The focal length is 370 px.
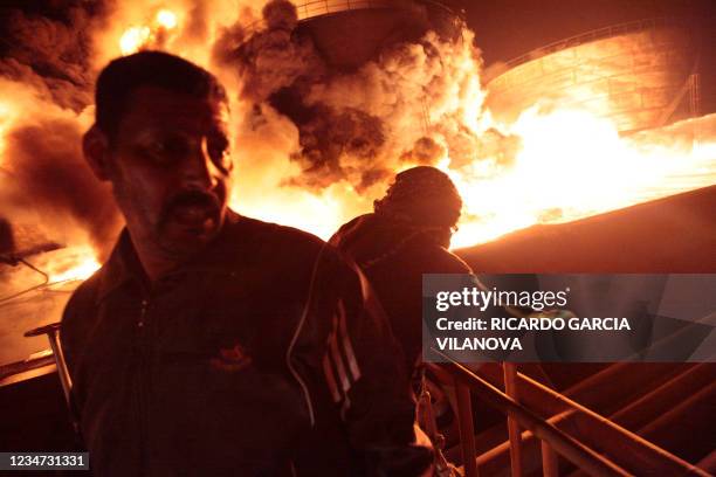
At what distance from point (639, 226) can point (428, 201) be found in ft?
15.8

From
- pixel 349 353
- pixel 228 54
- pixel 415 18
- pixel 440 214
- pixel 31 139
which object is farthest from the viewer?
pixel 415 18

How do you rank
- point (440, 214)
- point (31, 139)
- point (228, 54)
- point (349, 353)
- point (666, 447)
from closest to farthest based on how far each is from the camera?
point (349, 353) → point (440, 214) → point (666, 447) → point (31, 139) → point (228, 54)

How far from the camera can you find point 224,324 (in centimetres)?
123

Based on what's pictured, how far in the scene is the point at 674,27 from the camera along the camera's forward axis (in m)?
13.4

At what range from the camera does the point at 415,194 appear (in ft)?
7.84

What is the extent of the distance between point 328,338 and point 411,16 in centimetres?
1336

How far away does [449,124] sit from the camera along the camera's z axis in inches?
506

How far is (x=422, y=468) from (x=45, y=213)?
7.03m

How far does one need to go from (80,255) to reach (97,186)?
46.5 inches

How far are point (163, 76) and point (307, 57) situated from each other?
1079 cm

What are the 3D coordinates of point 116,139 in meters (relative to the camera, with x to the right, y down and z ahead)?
(-0.85, -0.35, 1.32)

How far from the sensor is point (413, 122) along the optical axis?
12172 mm

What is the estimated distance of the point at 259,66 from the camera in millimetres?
9703

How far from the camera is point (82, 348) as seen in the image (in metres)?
1.40

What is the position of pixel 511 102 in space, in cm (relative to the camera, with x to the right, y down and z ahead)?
(675, -598, 1644)

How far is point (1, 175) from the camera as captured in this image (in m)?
5.41

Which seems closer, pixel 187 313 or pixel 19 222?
pixel 187 313

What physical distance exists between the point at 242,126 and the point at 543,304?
8313mm

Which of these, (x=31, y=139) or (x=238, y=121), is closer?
(x=31, y=139)

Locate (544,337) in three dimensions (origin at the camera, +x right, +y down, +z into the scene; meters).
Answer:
(1.62, 0.86, 3.25)

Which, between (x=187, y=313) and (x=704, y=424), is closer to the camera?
(x=187, y=313)

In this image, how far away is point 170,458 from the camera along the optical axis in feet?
4.04
